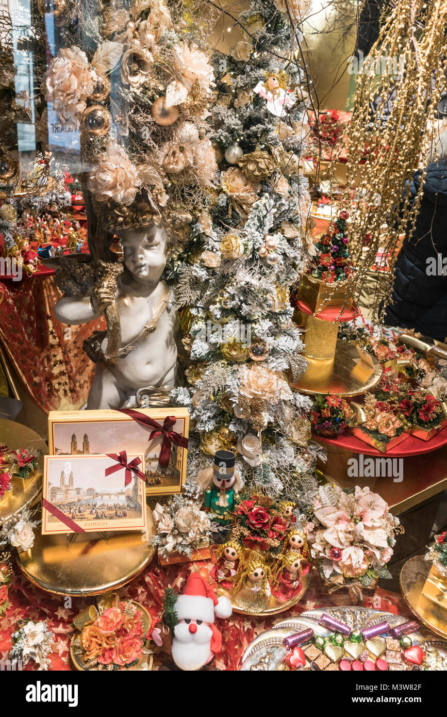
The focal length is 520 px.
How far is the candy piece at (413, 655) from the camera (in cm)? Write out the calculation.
Endpoints: (402, 655), (425, 655)
True size ≈ 6.1 cm
Apparent size = 425 − 402 = 23 px
Depth = focal length × true size ÷ apparent size = 520 × 6.1 ÷ 23 = 137.9 cm
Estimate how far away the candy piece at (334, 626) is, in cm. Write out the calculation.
Endpoints: (319, 617), (350, 633)
True size ≈ 9.3 cm
Apparent size = √((350 − 319)² + (633 − 617)²) = 35 px
Depth = focal length × true size ÷ apparent size = 520 × 9.3 ÷ 35 = 138.2 cm
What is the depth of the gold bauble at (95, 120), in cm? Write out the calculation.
Endpoints: (98, 105), (98, 136)
True size ≈ 7.4 cm
Apparent size = 136 − 105 = 31 px
Depth = focal length × true size ÷ apparent size = 520 × 7.4 ÷ 31 = 124.1 cm
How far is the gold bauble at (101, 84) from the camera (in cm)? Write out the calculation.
Endpoints: (103, 72), (97, 102)
True size ≈ 7.1 cm
Apparent size = √((103 − 97)² + (102 − 72)²) = 31 px
Depth = focal length × true size ÷ apparent size = 520 × 7.1 ÷ 31 = 119.1 cm
